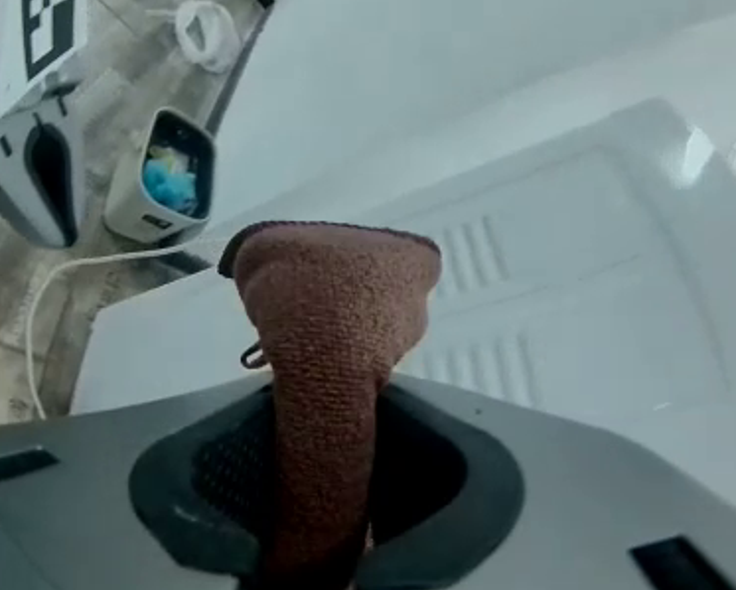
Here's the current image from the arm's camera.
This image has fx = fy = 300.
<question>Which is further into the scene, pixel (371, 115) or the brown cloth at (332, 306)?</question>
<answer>Pixel (371, 115).</answer>
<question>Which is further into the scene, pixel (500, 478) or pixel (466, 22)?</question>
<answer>Pixel (466, 22).</answer>
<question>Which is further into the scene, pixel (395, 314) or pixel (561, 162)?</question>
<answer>Pixel (561, 162).</answer>
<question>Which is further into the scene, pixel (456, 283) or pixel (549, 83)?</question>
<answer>Pixel (549, 83).</answer>
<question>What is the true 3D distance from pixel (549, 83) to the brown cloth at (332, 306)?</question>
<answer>43.8 cm.</answer>
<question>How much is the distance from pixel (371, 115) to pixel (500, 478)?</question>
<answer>48.7 cm.</answer>
